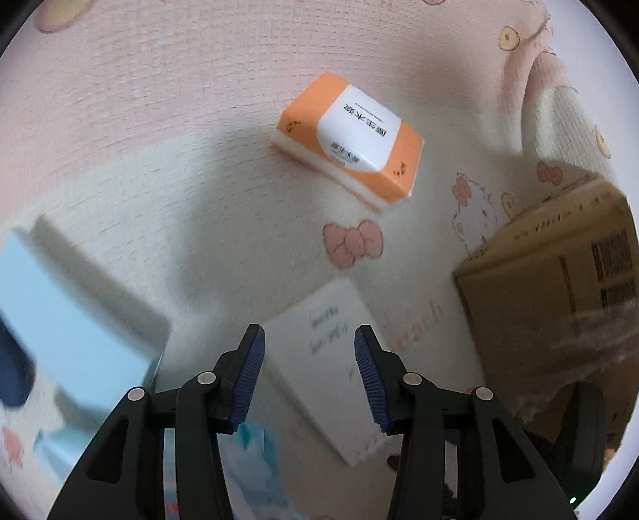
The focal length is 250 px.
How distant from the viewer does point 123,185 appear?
14.9 centimetres

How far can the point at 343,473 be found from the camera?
0.530 feet

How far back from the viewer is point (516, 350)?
188mm

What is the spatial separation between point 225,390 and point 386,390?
0.053 m

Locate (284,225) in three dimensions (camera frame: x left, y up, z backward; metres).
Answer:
(0.028, 0.028, -0.201)

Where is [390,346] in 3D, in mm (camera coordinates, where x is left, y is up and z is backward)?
(-63, -77, -208)

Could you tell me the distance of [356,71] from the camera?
0.205 metres

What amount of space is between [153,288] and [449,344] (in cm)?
28.0

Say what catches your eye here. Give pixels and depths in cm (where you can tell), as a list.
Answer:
- brown cardboard box [553,297]
- white spiral notebook [318,362]: 18.4 cm
- light blue box [70,322]

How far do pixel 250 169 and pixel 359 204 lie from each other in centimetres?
10.4

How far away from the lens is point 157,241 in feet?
0.524

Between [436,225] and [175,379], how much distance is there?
29.3 cm

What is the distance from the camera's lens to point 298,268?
19.7 centimetres

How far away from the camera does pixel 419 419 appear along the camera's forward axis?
0.183 feet

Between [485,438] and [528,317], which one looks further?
[528,317]

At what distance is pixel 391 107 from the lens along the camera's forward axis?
0.252 m

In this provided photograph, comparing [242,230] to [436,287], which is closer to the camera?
[242,230]
